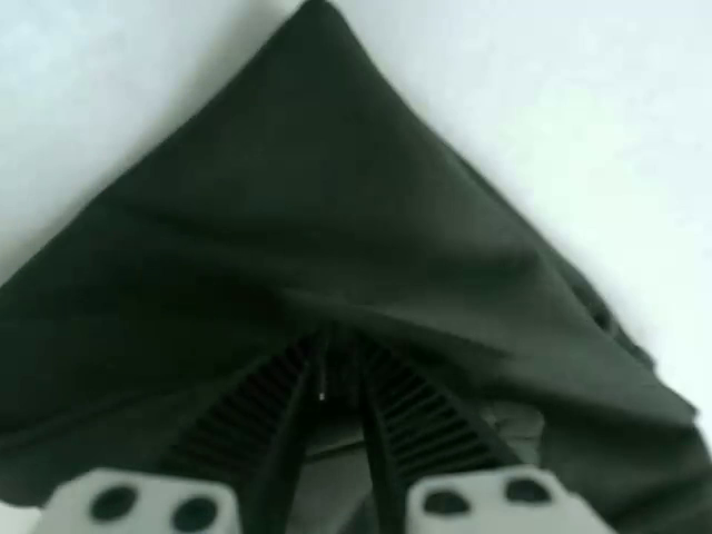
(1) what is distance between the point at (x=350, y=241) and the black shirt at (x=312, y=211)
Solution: The point at (x=350, y=241) and the black shirt at (x=312, y=211) sit about 0.015 m from each other.
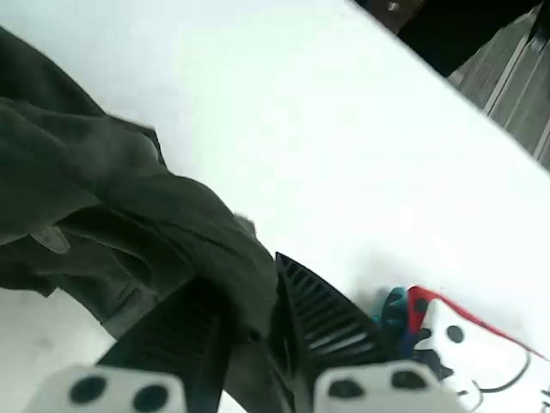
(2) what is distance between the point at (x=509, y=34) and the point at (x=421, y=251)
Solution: The point at (x=509, y=34) and the point at (x=421, y=251) sit about 1.491 m from each other.
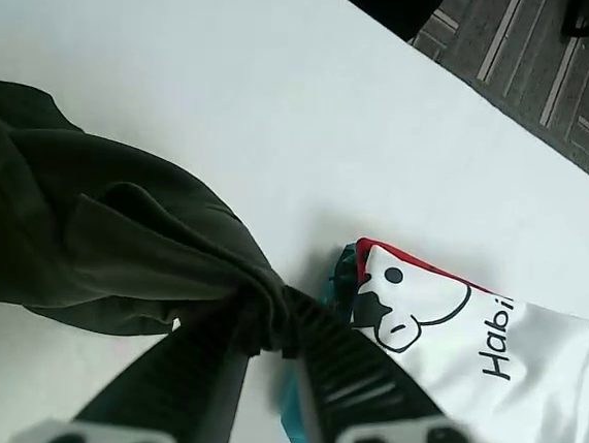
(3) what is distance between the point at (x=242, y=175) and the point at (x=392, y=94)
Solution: The point at (x=242, y=175) and the point at (x=392, y=94) sit about 0.146 m from each other.
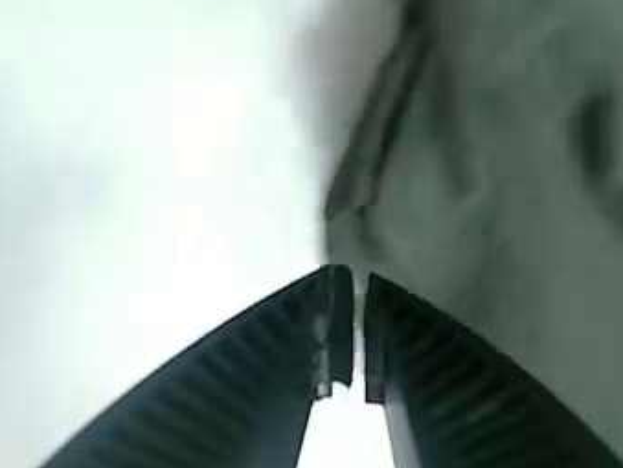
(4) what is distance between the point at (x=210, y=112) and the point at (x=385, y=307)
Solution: The point at (x=210, y=112) and the point at (x=385, y=307) sit about 0.059 m from each other.
